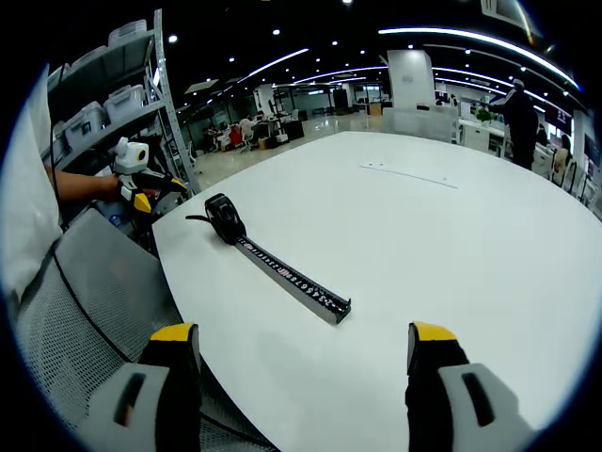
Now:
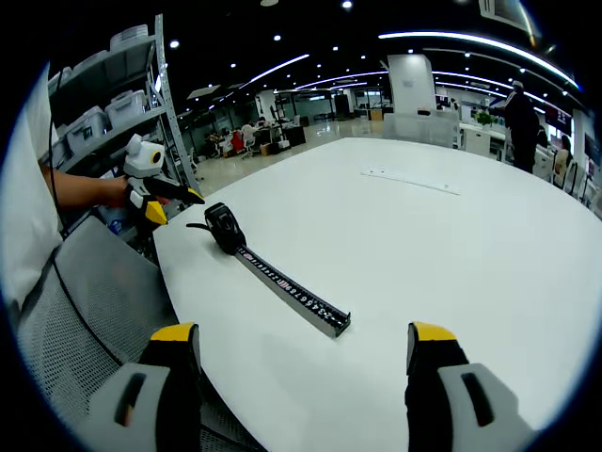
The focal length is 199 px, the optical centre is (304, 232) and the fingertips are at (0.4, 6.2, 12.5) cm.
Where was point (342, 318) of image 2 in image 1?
[342, 305]
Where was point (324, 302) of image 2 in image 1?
[324, 290]
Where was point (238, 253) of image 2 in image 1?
[238, 243]
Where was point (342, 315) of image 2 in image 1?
[343, 302]
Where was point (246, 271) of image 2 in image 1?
[247, 260]
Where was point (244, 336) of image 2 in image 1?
[244, 324]
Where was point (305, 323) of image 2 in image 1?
[305, 310]
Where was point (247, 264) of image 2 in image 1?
[248, 253]
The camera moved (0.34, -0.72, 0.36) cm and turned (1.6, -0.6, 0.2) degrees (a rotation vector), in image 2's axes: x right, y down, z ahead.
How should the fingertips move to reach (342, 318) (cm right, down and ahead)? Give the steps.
In image 1: (342, 305)
Lens distortion: small
Without the rotation = (342, 305) rotated by (-1.6, 0.6, -0.2) degrees = (345, 311)
Shift in y = 311 - 318 = -7 px, too small to triangulate
Depth by eye ≈ 19.5 cm
Right of the camera ≈ 4.0 cm
Down from the camera ≈ 9.1 cm
Offset = (right, down, depth) - fingertips = (4.0, 9.1, 19.5) - (0.4, 6.2, 12.5) = (3.6, 2.9, 7.0) cm
Would closing now pinch that exact spot? no
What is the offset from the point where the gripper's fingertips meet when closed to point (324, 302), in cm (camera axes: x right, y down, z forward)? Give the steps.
In image 1: (324, 290)
Lens distortion: small
Without the rotation = (324, 290) rotated by (-1.6, 0.6, -0.2) degrees = (327, 296)
Shift in y = 296 - 302 = -6 px, too small to triangulate
Depth by eye ≈ 21.9 cm
Right of the camera ≈ 2.3 cm
Down from the camera ≈ 8.0 cm
Offset = (right, down, depth) - fingertips = (2.3, 8.0, 21.9) - (0.4, 6.2, 12.5) = (1.9, 1.8, 9.4) cm
Would closing now pinch that exact spot? no
